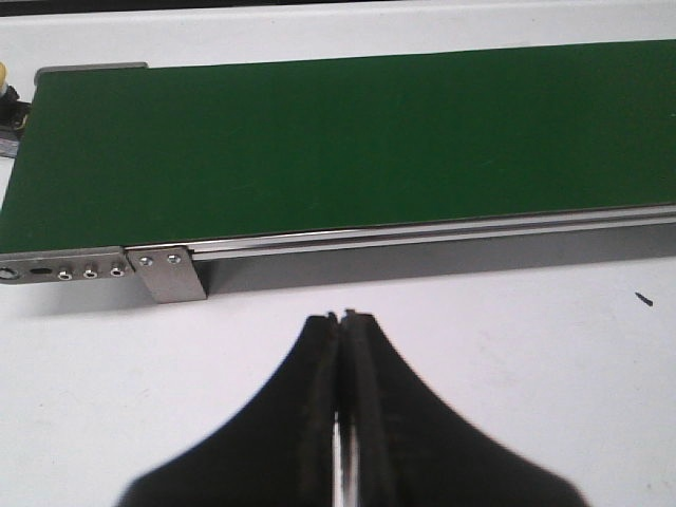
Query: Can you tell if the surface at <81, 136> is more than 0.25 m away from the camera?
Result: yes
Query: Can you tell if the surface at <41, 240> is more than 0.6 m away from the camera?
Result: no
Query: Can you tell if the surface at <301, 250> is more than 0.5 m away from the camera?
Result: no
